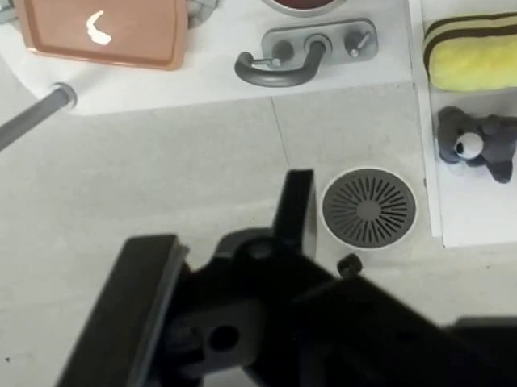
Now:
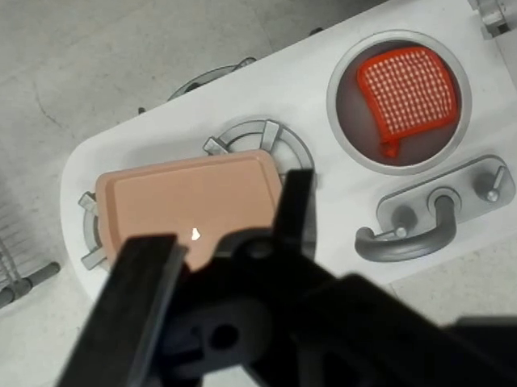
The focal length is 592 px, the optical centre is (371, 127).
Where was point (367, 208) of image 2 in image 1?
[255, 35]
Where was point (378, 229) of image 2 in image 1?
[259, 54]
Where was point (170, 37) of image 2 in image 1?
out of view
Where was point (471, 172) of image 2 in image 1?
[346, 29]
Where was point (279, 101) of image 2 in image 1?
out of view
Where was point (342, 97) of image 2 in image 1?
out of view
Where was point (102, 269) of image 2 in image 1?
[13, 26]
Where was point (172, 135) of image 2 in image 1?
out of view
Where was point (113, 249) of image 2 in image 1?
[26, 13]
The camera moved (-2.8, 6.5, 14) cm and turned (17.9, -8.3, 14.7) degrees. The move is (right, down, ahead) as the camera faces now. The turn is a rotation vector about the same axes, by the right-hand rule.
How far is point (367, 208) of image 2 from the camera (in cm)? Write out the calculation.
Same point in image 1: (255, 35)
Lens distortion: small
Without the rotation = (255, 35) rotated by (-17.9, 8.3, -14.7) degrees = (346, 241)
Parallax in y = 241 - 208 = 33 px
Pixels from centre = 241 - 127 = 114 px
Depth = (focal length * move down - pixels from centre * move ahead) / parallax = (592 * 6.5 - 114 * 14) / 33 = (3848 - 1596) / 33 = 2252 / 33 = 68.2 cm
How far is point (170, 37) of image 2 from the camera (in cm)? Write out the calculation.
Same point in image 1: out of view, so can't triangulate
Depth ≈ 112.8 cm
